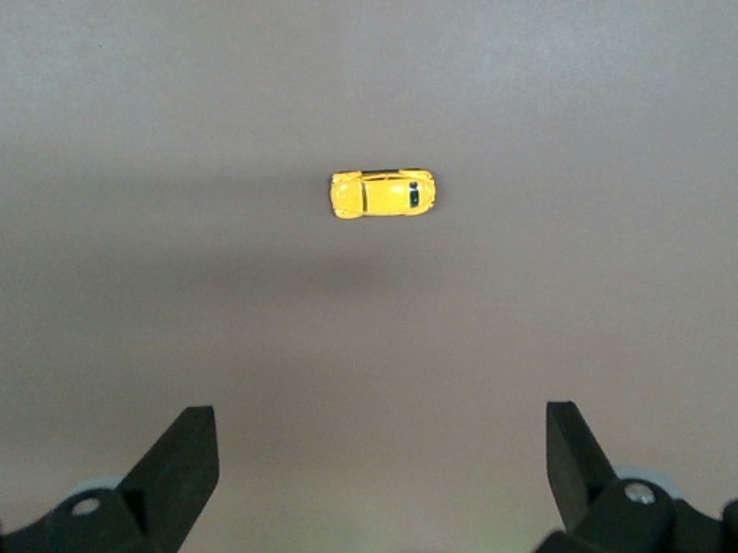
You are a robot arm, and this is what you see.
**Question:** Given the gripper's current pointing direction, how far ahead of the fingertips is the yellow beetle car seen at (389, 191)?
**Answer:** 39.0 cm.

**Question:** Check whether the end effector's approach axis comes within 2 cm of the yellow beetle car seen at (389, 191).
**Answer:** No.

